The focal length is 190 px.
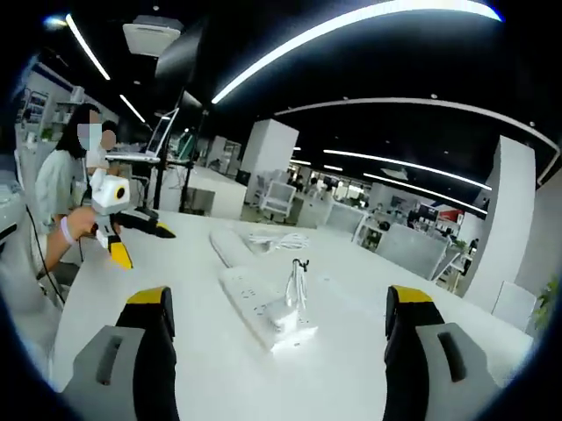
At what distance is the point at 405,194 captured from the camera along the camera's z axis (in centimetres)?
403.1

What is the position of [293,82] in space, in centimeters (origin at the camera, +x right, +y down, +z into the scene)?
(26.3, -241.2, 287.7)

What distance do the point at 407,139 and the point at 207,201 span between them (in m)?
3.897

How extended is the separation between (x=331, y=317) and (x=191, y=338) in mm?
271

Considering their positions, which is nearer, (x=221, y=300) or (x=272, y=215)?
(x=221, y=300)

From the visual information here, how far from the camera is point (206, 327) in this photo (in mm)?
224

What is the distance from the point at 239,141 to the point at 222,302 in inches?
218.32

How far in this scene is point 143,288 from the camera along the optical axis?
0.786 feet

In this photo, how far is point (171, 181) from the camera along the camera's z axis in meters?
1.773

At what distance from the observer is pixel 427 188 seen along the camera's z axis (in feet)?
11.889

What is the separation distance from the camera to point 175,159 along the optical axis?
144.9 cm

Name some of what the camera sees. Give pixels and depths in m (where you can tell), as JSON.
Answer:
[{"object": "power strip", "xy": [261, 307], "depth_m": 0.276}, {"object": "person", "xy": [66, 189]}]

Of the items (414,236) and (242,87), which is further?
(242,87)

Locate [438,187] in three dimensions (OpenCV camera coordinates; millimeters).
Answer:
(3983, -590, 3378)

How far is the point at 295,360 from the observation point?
205 mm

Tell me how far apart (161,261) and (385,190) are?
5171 millimetres

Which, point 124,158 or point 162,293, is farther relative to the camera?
point 124,158

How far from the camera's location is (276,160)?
16.109 feet
